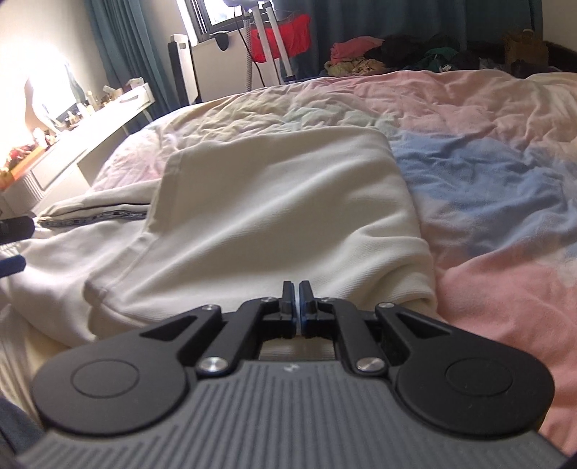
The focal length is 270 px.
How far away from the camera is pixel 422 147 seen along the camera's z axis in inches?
13.02

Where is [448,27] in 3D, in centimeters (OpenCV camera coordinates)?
(89.3, -112.4, 103.9)

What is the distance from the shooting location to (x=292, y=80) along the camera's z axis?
1.215 m

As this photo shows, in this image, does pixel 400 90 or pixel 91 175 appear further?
pixel 91 175

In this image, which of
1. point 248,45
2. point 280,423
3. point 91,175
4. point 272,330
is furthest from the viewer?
point 91,175

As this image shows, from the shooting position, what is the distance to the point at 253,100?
22.71 inches

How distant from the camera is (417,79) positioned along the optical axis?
46.9cm

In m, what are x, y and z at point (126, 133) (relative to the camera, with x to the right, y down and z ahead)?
(-1.310, -0.704, 1.723)

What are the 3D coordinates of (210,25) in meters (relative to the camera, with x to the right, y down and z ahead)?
(-0.585, -1.392, 1.441)

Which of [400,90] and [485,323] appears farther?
[400,90]

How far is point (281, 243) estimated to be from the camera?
8.07 inches

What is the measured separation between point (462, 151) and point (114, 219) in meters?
0.505

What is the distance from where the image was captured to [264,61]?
1149 mm

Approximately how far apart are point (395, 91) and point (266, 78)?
0.955 meters

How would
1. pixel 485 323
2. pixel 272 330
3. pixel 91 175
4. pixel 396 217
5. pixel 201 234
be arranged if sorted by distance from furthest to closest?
pixel 91 175, pixel 201 234, pixel 396 217, pixel 485 323, pixel 272 330

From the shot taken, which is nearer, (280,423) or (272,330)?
(280,423)

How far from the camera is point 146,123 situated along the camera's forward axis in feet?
5.687

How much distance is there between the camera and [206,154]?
0.289 m

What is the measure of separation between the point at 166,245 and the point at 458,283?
0.855 feet

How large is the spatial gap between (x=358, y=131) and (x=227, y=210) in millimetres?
165

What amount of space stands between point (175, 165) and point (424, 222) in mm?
273

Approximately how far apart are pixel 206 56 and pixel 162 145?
53.94 inches

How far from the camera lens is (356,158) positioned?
0.809ft
